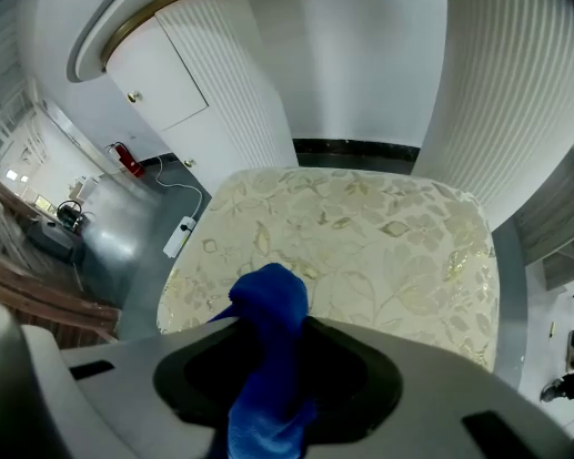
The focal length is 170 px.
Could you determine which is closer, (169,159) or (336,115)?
(336,115)

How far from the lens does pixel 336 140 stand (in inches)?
29.39

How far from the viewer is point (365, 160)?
0.748 m

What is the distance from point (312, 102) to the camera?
2.036 ft

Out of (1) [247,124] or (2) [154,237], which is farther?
(2) [154,237]

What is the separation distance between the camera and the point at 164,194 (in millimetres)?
1042

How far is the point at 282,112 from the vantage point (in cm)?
47.8

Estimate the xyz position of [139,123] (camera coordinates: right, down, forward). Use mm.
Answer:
(-1140, -844, 909)

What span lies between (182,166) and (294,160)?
101.9cm

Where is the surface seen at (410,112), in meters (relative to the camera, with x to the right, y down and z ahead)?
(0.498, -0.470, 0.511)

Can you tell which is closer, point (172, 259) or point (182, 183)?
point (172, 259)

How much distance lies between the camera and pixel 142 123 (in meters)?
0.906

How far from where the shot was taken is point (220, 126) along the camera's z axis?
35.0cm

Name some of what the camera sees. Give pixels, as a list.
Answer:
- seat (365,238)
- cloth (267,369)

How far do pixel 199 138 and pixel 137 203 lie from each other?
1.318 metres

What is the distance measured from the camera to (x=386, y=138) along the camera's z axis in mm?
645

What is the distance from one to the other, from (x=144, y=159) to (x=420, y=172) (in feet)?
6.847

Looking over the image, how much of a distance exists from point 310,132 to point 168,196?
1012 millimetres
